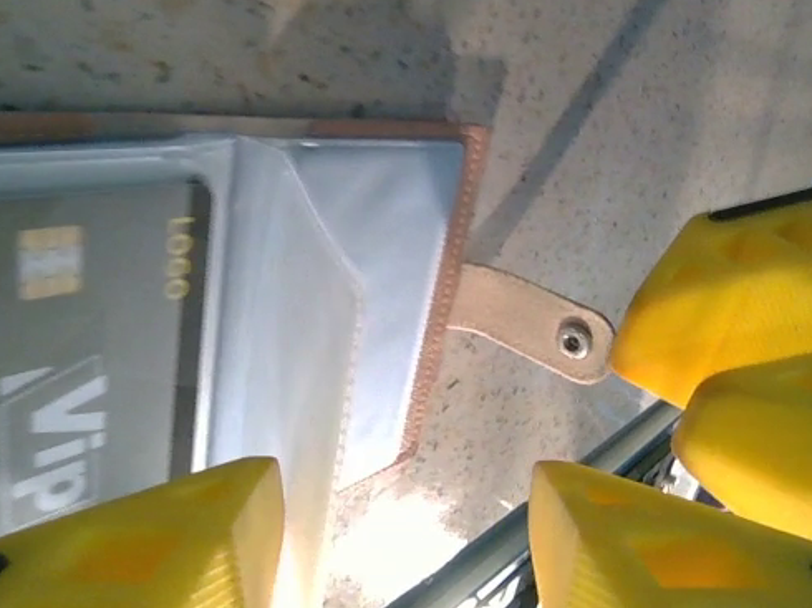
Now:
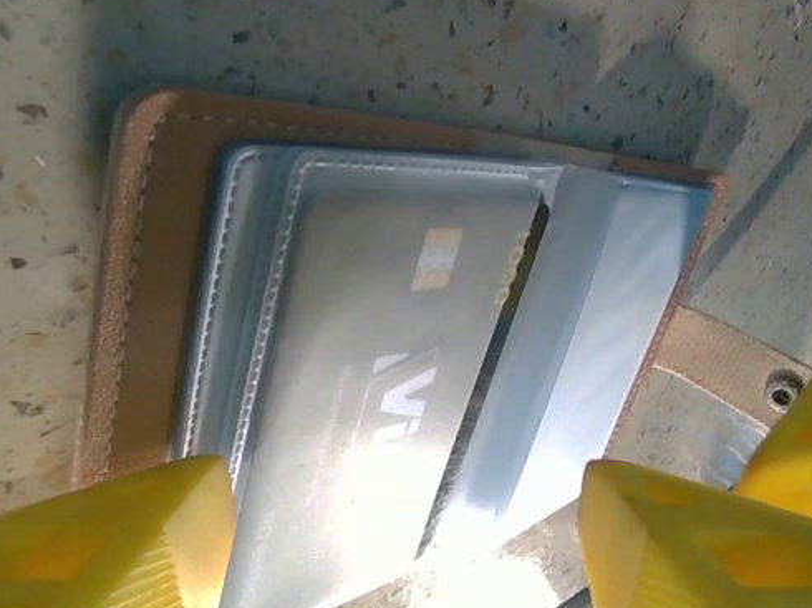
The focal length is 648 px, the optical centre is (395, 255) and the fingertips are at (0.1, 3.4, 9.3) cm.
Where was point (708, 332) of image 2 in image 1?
[502, 287]
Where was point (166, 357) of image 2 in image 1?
out of view
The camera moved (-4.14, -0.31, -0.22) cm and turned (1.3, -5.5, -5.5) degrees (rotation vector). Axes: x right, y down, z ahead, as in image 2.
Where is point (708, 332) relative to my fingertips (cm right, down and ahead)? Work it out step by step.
Same point in image 1: (502, 287)
Lens distortion: small
Without the rotation = (502, 287) rotated by (-1.3, 5.5, 5.5) degrees = (563, 316)
Parallax in x = 563 - 708 = -145 px
Pixels from centre = 563 - 395 = 168 px
Depth = (focal length × move right - pixels from centre × move ahead) / parallax = (648 × (-4.14) - 168 × (-0.22)) / (-145) = (-2682.72 - (-36.96)) / (-145) = -2645.76 / (-145) = 18.2 cm
Right of the camera = (x - centre x) × depth / focal length = (708 - 395) × 18.2 / 648 = 8.8 cm
Down from the camera = (y - centre y) × depth / focal length = (332 - 255) × 18.2 / 648 = 2.2 cm
Offset = (right, down, depth) - fingertips = (8.8, 2.2, 18.2) - (0.1, 3.4, 9.3) = (8.7, -1.2, 8.9) cm
Is that point where the fingertips would close? no
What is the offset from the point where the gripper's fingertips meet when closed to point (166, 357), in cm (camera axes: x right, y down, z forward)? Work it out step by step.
Same point in image 1: out of view, so can't triangulate
Depth by eye ≈ 8.6 cm
Right of the camera = (x - centre x) × depth / focal length = (166 - 395) × 8.6 / 648 = -3.0 cm
Down from the camera = (y - centre y) × depth / focal length = (357 - 255) × 8.6 / 648 = 1.4 cm
Offset = (right, down, depth) - fingertips = (-3.0, 1.4, 8.6) - (0.1, 3.4, 9.3) = (-3.1, -2.0, -0.7) cm
Is that point where the fingertips would close? no
